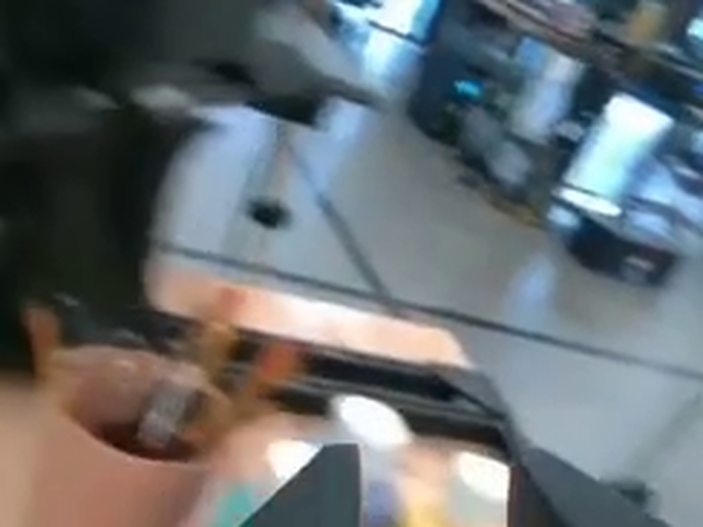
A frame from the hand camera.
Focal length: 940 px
Relative to the camera, the surface at (x=609, y=102) sits at a depth of 4.78 metres.
As the crow flies, the surface at (x=496, y=119) to the surface at (x=551, y=226) is 0.67 metres.
In the real scene, the surface at (x=609, y=102) and the surface at (x=476, y=59) are separated by 0.77 metres, point to point.
The surface at (x=324, y=358) appears at a camera distance of 0.71 metres.
In camera coordinates, the surface at (x=496, y=119) has a depth of 5.05 metres.
In the real scene, the surface at (x=525, y=168) and the surface at (x=324, y=358) are separated by 4.38 metres, point to point.
Looking through the camera, the surface at (x=476, y=59) is about 5.12 metres away.
